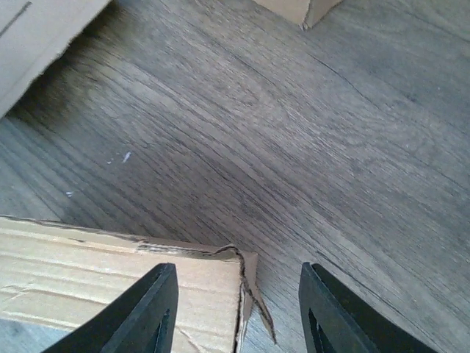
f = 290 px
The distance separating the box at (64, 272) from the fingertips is 11.6cm.
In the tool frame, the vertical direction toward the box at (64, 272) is down.
